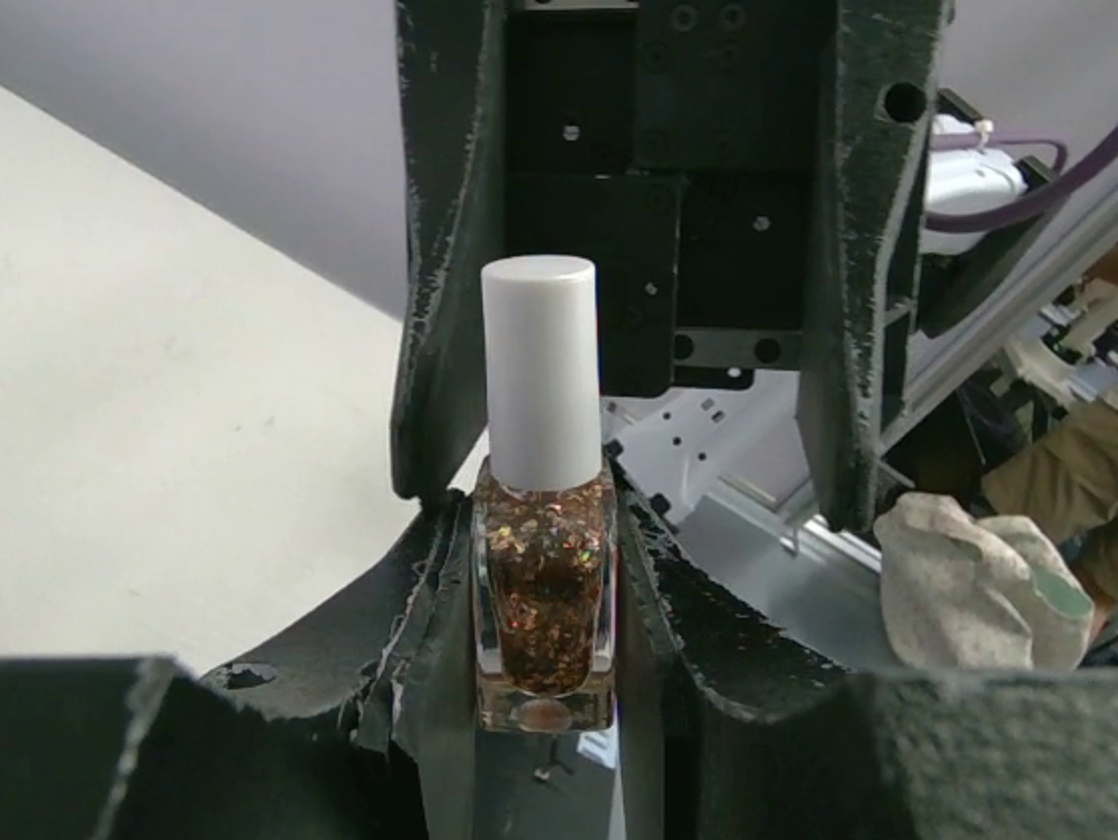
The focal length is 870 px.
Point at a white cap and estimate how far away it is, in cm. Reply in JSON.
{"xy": [537, 287], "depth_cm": 11.6}
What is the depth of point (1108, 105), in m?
0.669
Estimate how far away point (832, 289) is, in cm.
13.9
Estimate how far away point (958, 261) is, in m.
0.505
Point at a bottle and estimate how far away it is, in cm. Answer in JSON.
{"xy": [543, 542], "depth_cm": 12.2}
